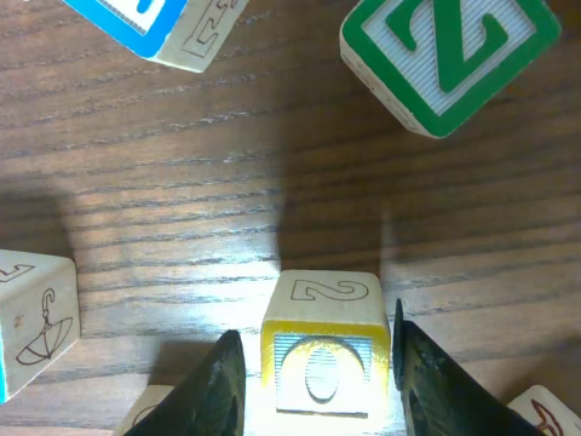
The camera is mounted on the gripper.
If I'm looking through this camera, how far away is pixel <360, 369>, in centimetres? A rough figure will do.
It's 9 cm away.

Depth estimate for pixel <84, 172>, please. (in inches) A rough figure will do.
About 5 in.

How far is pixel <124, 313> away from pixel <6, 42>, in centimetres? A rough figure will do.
My estimate is 9 cm.

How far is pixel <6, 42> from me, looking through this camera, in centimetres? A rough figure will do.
It's 11 cm away.

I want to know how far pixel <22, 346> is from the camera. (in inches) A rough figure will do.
It's about 4 in away.

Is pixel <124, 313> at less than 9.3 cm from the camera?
no

